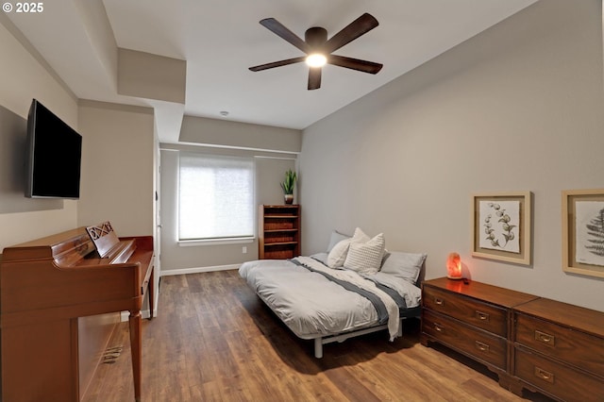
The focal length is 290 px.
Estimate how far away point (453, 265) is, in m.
2.611
